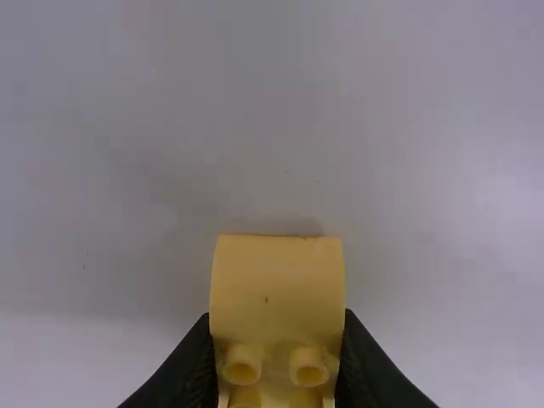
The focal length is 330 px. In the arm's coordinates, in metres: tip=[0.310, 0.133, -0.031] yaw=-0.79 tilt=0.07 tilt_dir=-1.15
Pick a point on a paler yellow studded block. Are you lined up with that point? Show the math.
Paler yellow studded block: pixel (278, 292)
Spot straight below the gripper: (275, 330)
Offset right in the picture ≈ 0.000 m
Offset up in the picture ≈ 0.021 m
Picture right, in the arm's axes = (cos(yaw), sin(yaw)) = (cos(-0.79), sin(-0.79)) = (0.704, -0.710)
Picture up, in the arm's axes = (-sin(yaw), cos(yaw)) = (0.710, 0.704)
Move = offset right × picture right + offset up × picture up = 0.000 × (0.704, -0.710) + 0.021 × (0.710, 0.704) = (0.015, 0.015) m
Goal = tip + move = (0.310, 0.133) + (0.015, 0.015) = (0.325, 0.148) m
Distance to move = √(0.015² + 0.015²) = 0.021 m
Lined up (within 0.02 m)? 0.021 ≥ 0.02, so no
